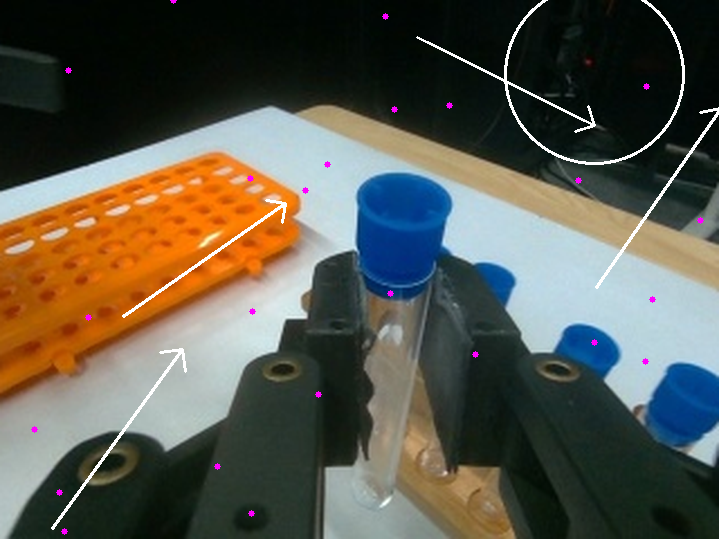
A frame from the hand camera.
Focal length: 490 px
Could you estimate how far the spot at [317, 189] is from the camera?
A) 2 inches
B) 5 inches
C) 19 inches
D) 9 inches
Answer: C
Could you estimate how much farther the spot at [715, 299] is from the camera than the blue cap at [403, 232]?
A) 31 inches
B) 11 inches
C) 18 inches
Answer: B
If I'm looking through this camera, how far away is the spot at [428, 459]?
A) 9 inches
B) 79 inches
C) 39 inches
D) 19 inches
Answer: A
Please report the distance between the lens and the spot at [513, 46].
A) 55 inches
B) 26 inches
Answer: A
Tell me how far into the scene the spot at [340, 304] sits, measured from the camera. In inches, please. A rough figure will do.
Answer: 3 inches
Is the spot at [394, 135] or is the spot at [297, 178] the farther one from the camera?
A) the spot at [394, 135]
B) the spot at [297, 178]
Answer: A
